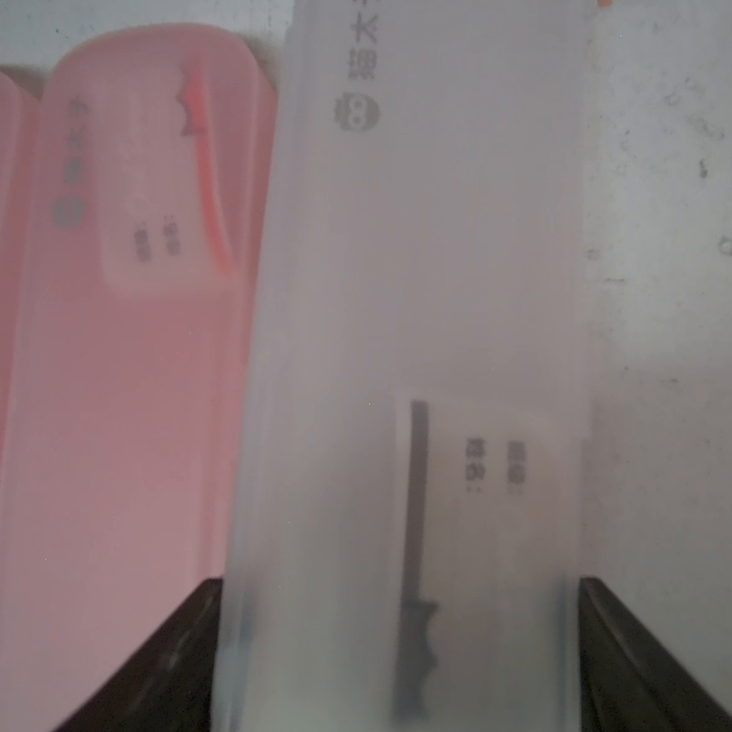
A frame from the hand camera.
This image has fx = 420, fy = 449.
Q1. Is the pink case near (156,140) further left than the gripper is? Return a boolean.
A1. true

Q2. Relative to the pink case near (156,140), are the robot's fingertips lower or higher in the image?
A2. lower

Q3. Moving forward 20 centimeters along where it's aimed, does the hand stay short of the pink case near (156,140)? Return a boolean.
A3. false

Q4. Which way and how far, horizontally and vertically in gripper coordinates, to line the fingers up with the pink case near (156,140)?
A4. left: 8.0 centimeters, up: 8.9 centimeters

